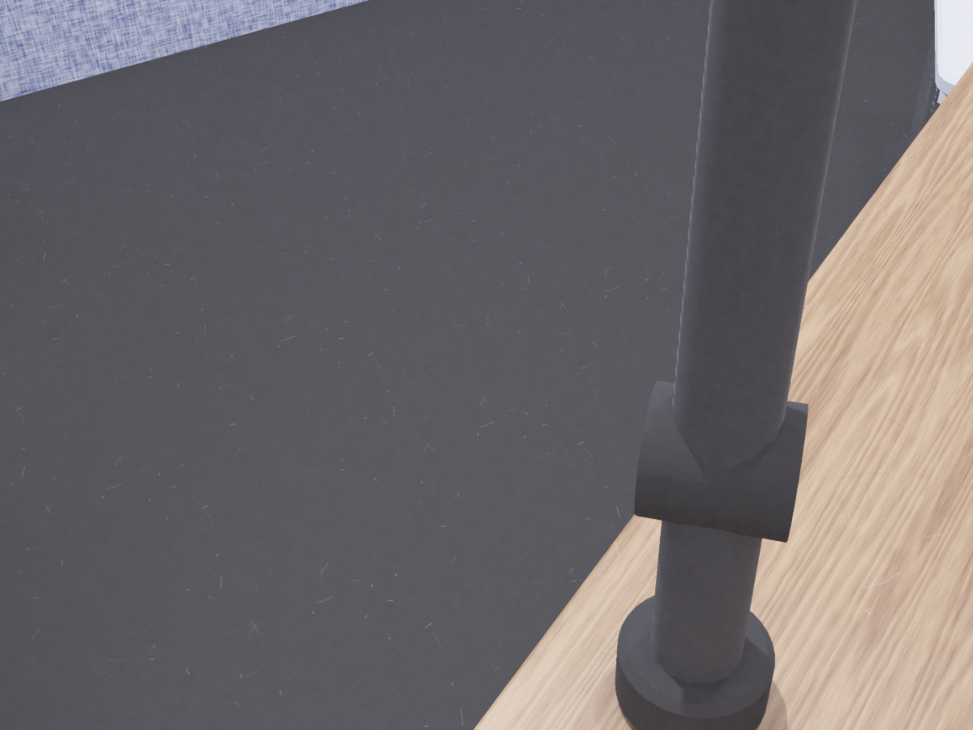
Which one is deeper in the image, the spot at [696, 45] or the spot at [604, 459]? The spot at [696, 45]
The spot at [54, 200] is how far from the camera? 7.9 ft
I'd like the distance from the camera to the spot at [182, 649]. 5.3 ft
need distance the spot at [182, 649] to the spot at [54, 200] 3.7 ft
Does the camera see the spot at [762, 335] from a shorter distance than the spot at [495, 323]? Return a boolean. True
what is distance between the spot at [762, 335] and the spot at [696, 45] 8.3 ft
